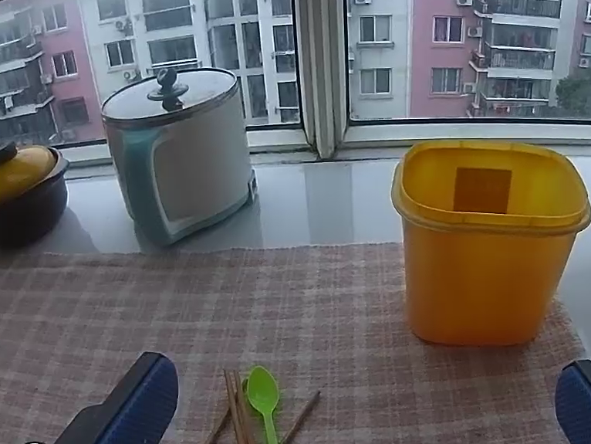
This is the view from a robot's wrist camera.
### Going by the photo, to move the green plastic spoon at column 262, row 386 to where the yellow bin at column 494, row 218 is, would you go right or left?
Right.

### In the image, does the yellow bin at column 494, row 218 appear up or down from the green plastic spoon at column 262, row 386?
Up.

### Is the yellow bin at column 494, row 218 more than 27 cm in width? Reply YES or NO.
NO.

